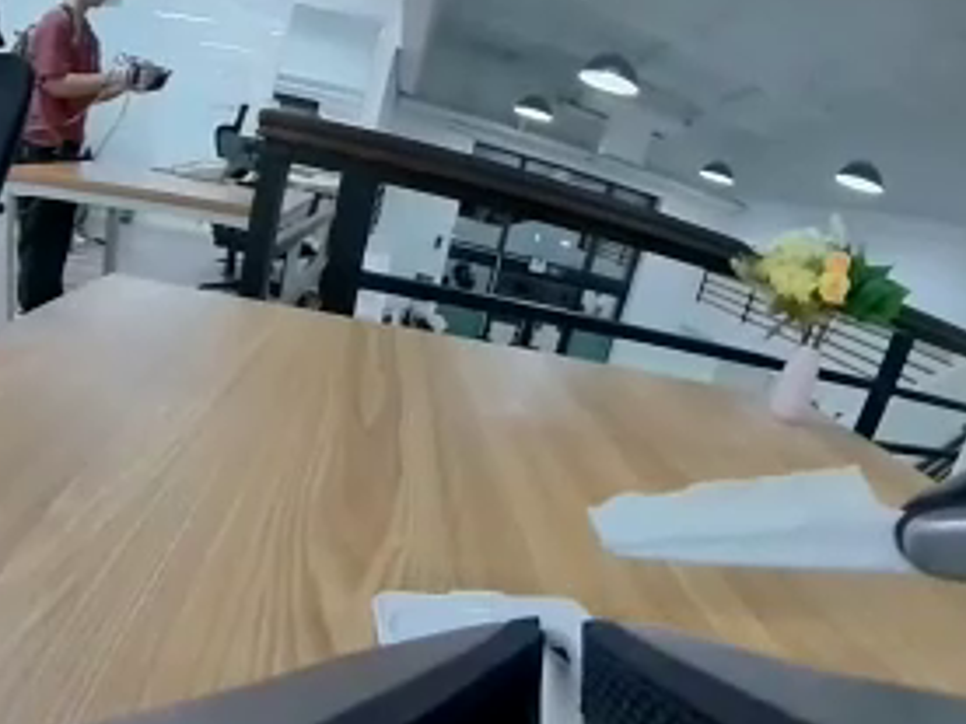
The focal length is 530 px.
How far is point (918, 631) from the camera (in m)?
0.339
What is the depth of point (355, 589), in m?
0.253
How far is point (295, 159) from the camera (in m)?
0.771
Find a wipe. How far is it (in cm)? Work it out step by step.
Location: (750, 515)
Edge pixels: (750, 480), (750, 568)
Size in the image = 568 - 480 = 88 px
Physical size ≈ 3.5 cm
Distance = focal length · physical size / size in the image = 530 · 3.5 / 88 = 21.1 cm
